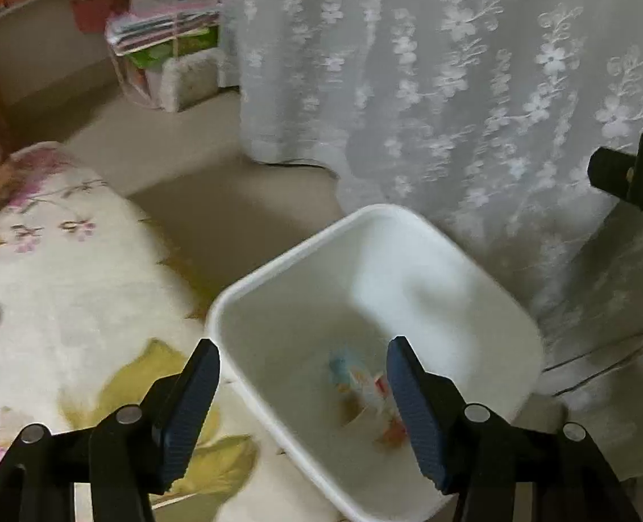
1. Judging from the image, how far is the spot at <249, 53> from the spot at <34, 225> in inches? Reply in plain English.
The segment joining the spot at <249, 53> and the spot at <34, 225> has a length of 17.9 inches.
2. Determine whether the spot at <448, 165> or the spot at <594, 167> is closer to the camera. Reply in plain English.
Between the spot at <448, 165> and the spot at <594, 167>, the one closer to the camera is the spot at <594, 167>.
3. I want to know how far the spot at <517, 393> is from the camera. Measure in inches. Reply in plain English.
Measured from the camera, the spot at <517, 393> is 9.4 inches away.
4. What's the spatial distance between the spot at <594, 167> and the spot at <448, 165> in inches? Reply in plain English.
distance from the spot at <594, 167> to the spot at <448, 165> is roughly 14.1 inches
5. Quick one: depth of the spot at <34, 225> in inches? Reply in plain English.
Seen from the camera, the spot at <34, 225> lies at a depth of 11.0 inches.
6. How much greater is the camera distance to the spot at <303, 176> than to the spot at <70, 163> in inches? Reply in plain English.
Along the optical axis, the spot at <303, 176> lies beyond the spot at <70, 163> by 14.8 inches.
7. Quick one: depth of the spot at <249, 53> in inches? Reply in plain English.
Relative to the camera, the spot at <249, 53> sits at a depth of 21.0 inches.
